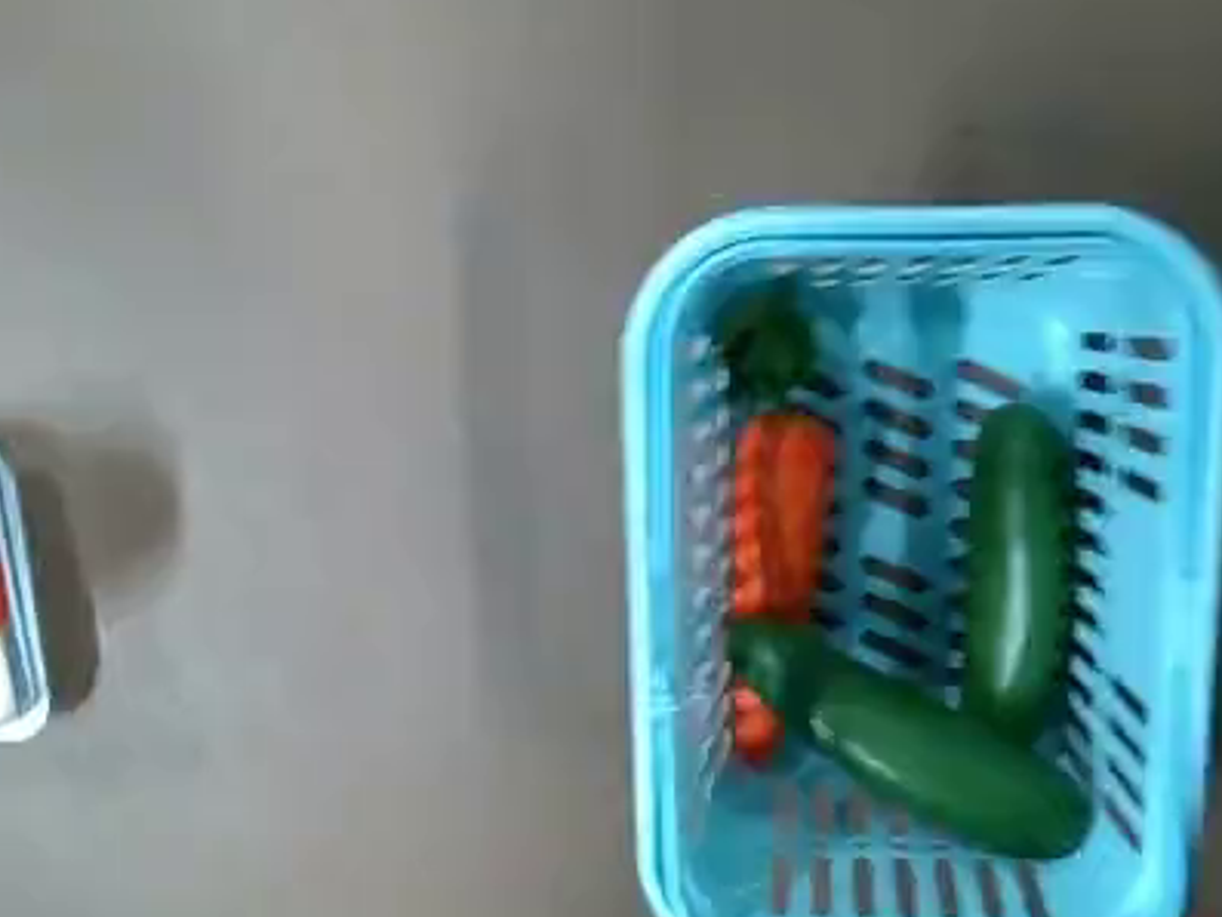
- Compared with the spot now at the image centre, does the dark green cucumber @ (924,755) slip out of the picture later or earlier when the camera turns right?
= later
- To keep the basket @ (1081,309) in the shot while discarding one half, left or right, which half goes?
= left
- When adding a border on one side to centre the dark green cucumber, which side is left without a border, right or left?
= left
